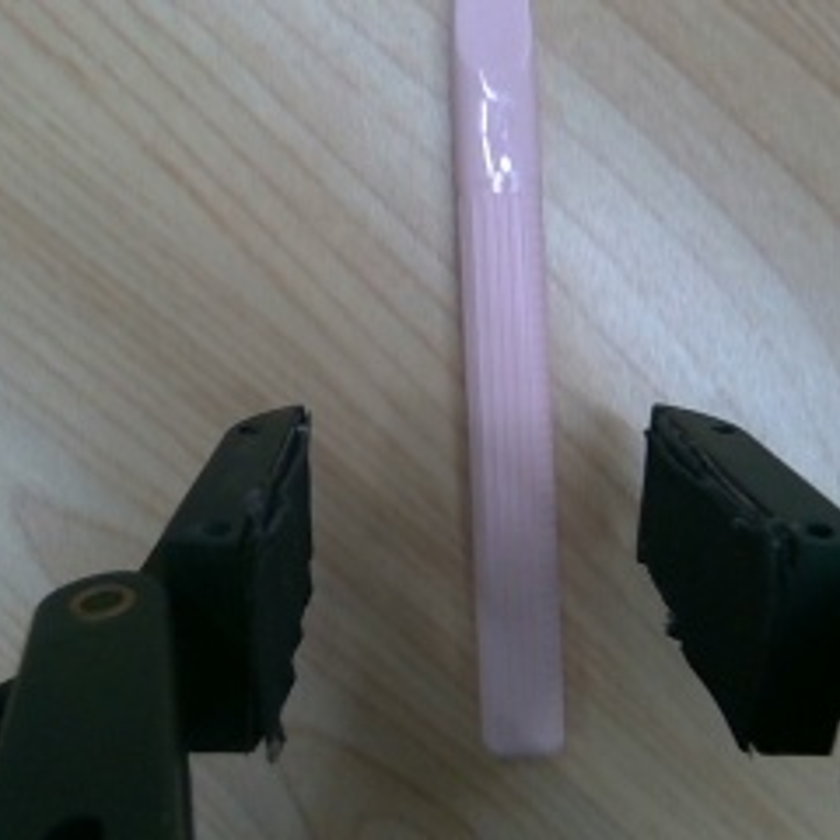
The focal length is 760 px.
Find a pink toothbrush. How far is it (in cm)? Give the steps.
Pixel: (512, 484)
Edge pixels: (466, 379), (546, 375)
Size in the image = sqrt((546 - 466)^2 + (379 - 375)^2) = 80 px
Physical size: about 1.2 cm
Distance = focal length * physical size / size in the image = 760 * 1.2 / 80 = 11.4 cm
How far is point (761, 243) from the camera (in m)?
0.12
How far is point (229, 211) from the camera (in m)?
0.12
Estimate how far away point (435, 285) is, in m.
0.12
